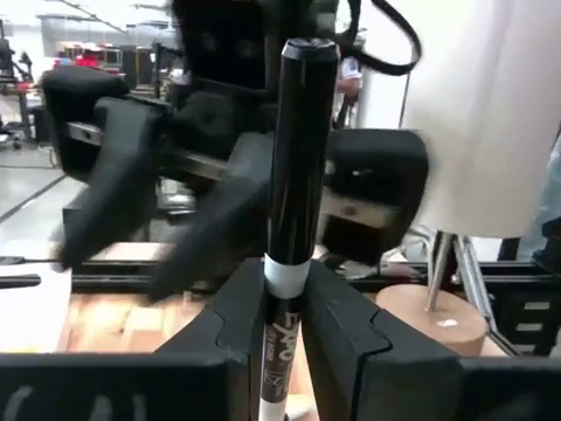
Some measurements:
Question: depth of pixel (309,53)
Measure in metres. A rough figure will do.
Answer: Roughly 0.07 metres.

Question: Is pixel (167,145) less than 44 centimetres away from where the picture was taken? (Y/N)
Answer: Y.

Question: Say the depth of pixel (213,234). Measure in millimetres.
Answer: Roughly 130 millimetres.

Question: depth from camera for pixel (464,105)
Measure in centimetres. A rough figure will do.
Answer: Roughly 39 centimetres.

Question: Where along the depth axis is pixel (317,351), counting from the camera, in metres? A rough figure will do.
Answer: Roughly 0.09 metres.

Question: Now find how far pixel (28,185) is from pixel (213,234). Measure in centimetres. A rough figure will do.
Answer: Roughly 448 centimetres.

